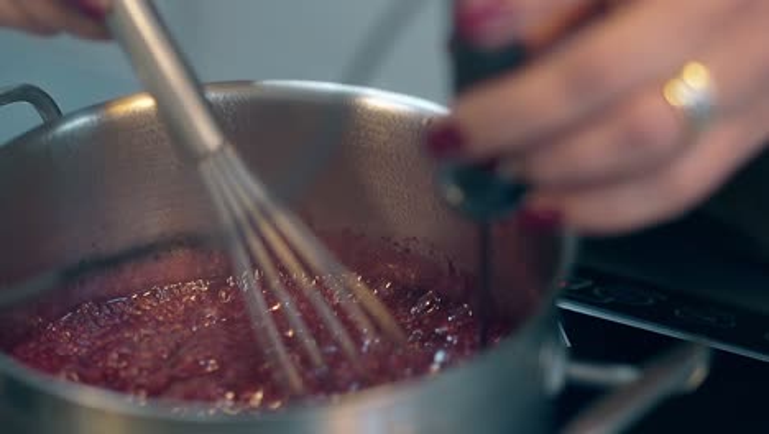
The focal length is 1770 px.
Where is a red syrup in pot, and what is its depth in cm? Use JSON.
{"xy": [227, 346], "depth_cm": 66.2}
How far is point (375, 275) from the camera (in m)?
0.711
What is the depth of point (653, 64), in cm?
49.7
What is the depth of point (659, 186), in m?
0.523
